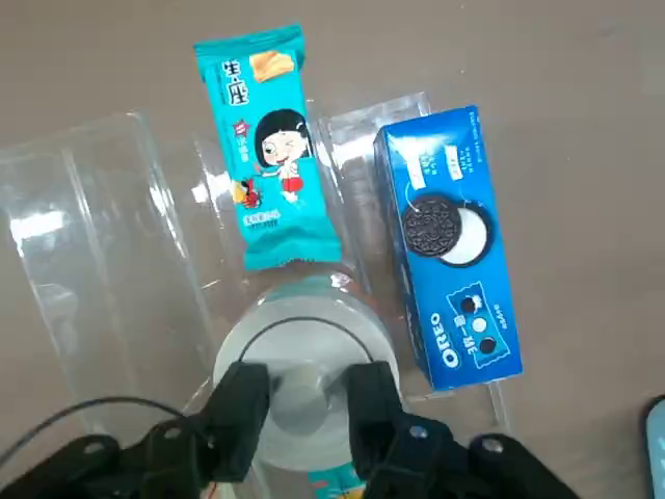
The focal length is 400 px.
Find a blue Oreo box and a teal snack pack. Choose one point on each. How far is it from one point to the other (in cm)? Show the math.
Blue Oreo box: at (437, 197), depth ~ 24.9 cm
Teal snack pack: at (250, 72), depth ~ 20.1 cm
Difference in the image plane ~ 12.0 cm
Depth difference = 24.9 - 20.1 = 4.8 cm
Total distance = sqrt(difference in the image plane**2 + depth difference**2) = sqrt(12.0**2 + 4.8**2) = 12.9 cm
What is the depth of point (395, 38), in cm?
31.8
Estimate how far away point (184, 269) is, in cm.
33.4
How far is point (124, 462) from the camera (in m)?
0.092
